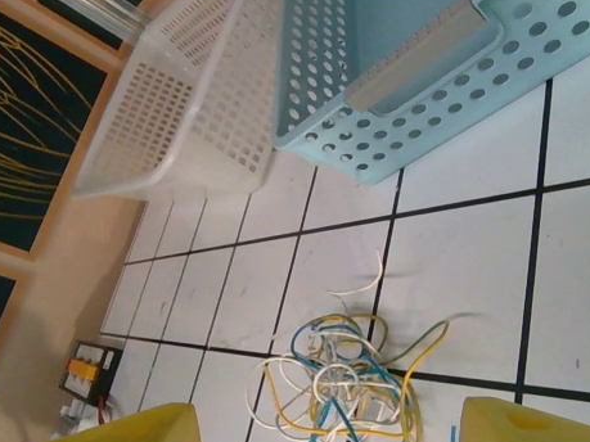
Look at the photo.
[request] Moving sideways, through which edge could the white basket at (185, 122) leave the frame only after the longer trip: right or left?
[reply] Right
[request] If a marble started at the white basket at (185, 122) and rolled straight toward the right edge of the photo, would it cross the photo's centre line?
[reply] Yes
